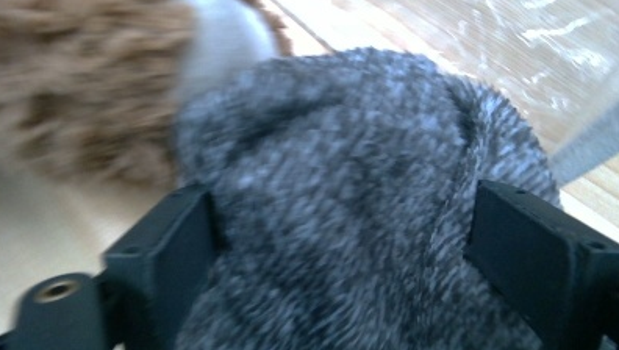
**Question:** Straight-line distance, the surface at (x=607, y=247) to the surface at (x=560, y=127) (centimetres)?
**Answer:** 10.0 centimetres

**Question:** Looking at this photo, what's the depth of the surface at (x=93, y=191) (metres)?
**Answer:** The camera is 0.127 metres from the surface at (x=93, y=191).

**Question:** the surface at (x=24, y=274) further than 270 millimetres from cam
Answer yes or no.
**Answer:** no

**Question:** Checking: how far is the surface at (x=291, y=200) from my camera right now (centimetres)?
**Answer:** Estimated at 9.3 centimetres.

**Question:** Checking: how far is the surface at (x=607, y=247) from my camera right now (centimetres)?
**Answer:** I'd say 6.5 centimetres.

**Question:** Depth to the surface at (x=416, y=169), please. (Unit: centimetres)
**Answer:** Roughly 9.8 centimetres.

